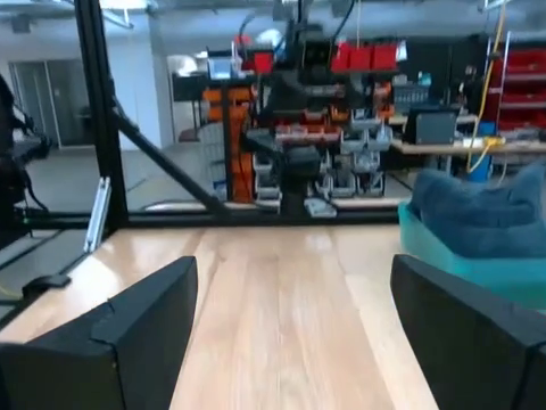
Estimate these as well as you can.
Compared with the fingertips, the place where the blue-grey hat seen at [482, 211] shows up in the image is higher.
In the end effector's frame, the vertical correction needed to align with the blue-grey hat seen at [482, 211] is 0.112 m down.
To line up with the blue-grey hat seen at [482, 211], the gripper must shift right.
